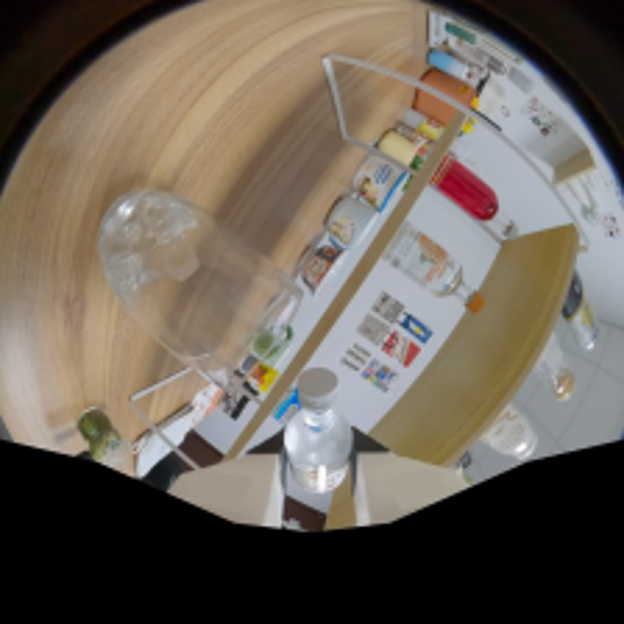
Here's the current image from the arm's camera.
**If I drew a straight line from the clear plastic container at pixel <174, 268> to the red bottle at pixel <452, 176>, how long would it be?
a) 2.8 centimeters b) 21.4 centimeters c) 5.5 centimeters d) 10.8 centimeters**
b)

